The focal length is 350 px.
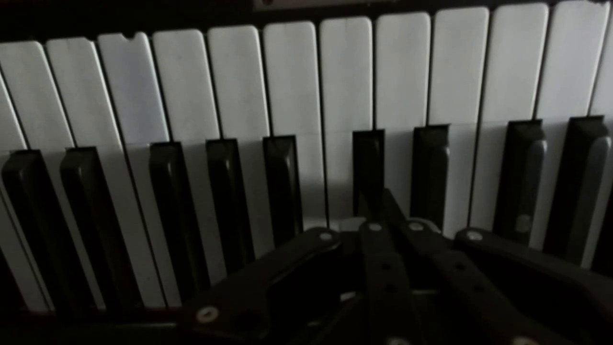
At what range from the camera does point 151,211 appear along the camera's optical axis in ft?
0.59

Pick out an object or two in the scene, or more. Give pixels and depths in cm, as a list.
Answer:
- black key (368, 153): 16.1 cm

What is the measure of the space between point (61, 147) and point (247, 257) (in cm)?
10.5

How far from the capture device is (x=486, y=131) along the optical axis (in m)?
0.16

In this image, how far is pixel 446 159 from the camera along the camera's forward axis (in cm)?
15.6

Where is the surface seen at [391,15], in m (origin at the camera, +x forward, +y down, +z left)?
(0.145, -0.065, -0.034)

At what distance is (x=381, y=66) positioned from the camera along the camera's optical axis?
0.15 metres

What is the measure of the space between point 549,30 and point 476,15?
0.03 meters

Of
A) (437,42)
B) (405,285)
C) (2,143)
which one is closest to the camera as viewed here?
(405,285)

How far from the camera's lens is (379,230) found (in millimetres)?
125

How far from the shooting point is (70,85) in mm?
158

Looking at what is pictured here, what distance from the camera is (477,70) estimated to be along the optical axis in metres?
0.15

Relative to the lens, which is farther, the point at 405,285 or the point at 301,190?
the point at 301,190

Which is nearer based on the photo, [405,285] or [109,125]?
[405,285]

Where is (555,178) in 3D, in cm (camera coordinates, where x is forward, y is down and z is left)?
(16.7, 0.2, -11.7)

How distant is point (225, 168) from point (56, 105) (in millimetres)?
83

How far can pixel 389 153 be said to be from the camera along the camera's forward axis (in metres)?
0.17

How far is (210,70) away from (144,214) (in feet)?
0.27
